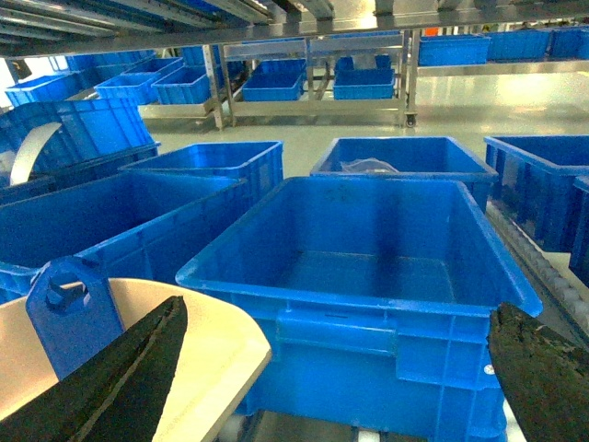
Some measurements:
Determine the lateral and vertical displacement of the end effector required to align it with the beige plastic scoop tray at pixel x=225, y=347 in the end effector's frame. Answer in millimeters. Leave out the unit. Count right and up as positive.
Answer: [-67, -147]
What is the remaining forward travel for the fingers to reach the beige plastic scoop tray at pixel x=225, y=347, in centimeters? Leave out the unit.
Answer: 11.8
